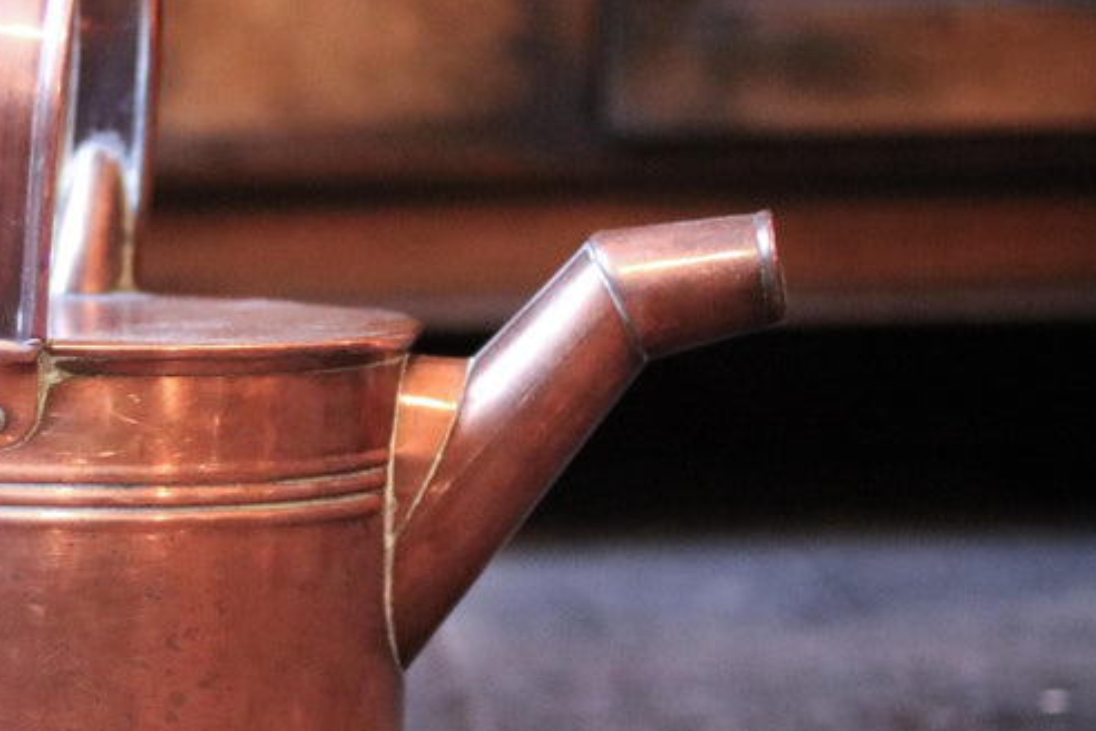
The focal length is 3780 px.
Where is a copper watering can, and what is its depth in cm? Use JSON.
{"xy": [63, 571], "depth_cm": 99.7}
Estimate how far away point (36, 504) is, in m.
0.995
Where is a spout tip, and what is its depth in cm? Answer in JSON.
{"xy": [693, 279], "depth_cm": 102.8}
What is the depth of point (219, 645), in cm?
100.3
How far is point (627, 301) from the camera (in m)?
1.033
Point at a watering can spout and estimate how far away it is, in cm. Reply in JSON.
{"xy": [555, 393], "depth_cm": 103.9}
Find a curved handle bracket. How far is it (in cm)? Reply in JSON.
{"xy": [36, 139], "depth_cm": 96.6}
